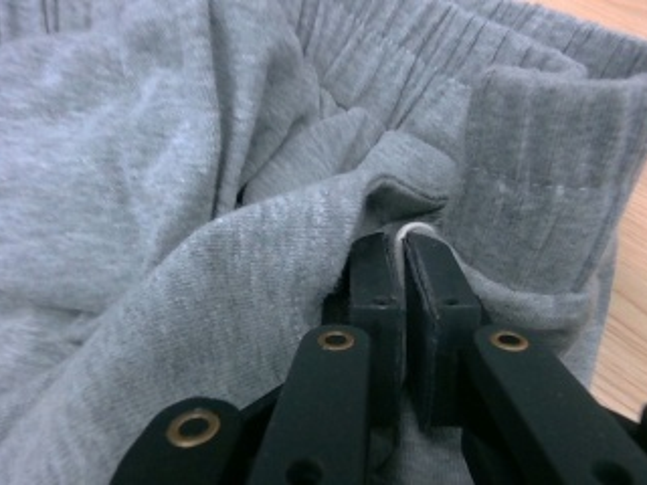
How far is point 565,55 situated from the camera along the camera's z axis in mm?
117

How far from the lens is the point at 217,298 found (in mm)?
89

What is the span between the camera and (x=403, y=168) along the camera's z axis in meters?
0.120

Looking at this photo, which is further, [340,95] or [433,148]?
[340,95]

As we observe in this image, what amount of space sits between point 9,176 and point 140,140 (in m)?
0.041

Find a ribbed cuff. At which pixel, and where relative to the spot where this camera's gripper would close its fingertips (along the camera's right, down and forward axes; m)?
[557, 172], offset (0.030, -0.021, -0.026)

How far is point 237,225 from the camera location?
0.296 feet

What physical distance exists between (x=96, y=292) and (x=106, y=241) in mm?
14

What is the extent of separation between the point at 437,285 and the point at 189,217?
0.231 feet

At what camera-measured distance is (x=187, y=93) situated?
0.133m

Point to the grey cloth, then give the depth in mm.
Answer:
[130, 152], 133 mm

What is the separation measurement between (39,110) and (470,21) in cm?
14.5

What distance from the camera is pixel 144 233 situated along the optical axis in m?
0.121

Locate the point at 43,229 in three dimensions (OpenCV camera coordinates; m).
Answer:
(-0.077, -0.004, 0.128)

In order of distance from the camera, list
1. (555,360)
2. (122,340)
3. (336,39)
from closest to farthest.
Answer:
(555,360), (122,340), (336,39)

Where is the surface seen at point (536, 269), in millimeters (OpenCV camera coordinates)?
(46, 6, 91)

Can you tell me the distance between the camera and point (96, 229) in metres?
0.125

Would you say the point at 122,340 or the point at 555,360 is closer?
the point at 555,360

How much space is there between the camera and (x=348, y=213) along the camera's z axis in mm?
93
